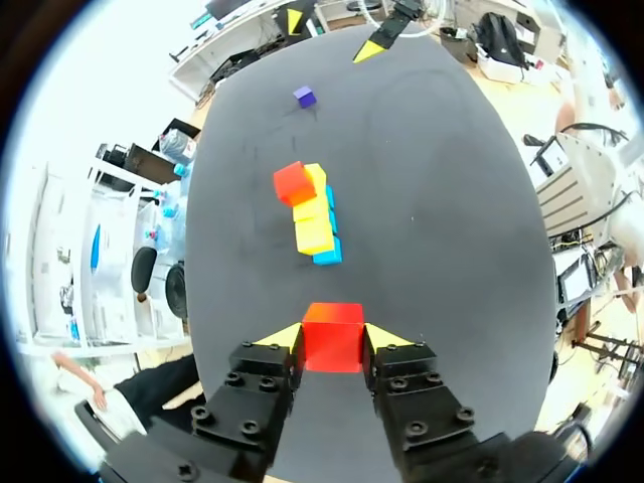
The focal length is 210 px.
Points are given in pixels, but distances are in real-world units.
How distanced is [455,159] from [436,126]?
0.068 m

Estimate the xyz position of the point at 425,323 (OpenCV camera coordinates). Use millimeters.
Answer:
(119, 100, 240)

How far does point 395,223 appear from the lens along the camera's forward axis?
27.2 cm

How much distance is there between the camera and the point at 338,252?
0.276m

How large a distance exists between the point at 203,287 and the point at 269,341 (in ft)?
1.177

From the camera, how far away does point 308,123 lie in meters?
0.343

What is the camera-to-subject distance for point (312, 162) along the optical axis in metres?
0.325

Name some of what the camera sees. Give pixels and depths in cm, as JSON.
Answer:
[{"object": "purple cube", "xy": [304, 98], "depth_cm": 32.9}]

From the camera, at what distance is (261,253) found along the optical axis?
0.327m

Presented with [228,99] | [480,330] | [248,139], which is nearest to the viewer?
[480,330]

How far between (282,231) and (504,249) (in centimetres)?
33.0

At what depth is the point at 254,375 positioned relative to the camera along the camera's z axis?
62 mm

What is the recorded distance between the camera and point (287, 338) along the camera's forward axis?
0.088 m

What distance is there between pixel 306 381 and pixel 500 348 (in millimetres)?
290

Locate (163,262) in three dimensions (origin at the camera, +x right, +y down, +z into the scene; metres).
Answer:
(-1.017, 0.098, 0.980)

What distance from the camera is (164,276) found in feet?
3.265

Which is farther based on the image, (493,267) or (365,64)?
(365,64)

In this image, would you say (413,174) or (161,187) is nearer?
(413,174)
